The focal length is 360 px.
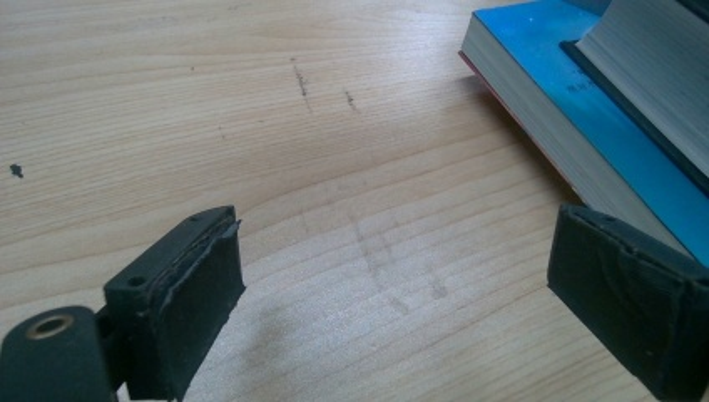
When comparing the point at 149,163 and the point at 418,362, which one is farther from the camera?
the point at 149,163

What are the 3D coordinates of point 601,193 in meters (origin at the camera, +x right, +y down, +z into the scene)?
(0.092, -0.003, 0.135)

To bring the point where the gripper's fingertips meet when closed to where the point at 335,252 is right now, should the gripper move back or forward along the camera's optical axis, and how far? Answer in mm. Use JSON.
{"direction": "forward", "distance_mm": 28}

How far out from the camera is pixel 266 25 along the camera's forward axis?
0.210 meters

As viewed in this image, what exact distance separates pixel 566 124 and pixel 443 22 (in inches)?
4.70

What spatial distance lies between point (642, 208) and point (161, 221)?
175 mm

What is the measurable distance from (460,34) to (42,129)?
0.223 m

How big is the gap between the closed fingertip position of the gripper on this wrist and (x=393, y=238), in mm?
34

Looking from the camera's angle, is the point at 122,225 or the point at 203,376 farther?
the point at 122,225

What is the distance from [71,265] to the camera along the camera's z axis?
0.132 m

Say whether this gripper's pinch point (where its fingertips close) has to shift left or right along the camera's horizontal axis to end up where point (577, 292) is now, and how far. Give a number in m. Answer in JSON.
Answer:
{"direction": "right", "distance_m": 0.042}

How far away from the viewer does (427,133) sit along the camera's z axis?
0.575 ft

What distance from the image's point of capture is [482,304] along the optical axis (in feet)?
0.444

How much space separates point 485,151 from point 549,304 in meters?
0.073

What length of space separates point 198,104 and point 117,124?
0.118 ft

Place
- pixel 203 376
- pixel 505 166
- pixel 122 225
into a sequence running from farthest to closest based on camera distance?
pixel 505 166
pixel 122 225
pixel 203 376

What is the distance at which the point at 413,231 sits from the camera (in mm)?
148

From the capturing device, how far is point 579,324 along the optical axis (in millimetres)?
134

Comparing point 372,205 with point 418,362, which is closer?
point 418,362

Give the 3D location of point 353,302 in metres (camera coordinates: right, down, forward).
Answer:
(-0.001, 0.037, 0.132)

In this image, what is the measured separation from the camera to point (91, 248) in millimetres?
135

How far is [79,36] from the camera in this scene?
0.195m

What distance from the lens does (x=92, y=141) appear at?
0.159 metres

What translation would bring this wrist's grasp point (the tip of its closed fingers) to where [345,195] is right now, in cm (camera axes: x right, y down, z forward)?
(-1.4, -1.0, 4.1)

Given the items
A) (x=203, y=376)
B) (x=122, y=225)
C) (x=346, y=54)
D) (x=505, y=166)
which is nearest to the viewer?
(x=203, y=376)

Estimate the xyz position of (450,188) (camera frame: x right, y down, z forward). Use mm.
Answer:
(42, -6, 160)
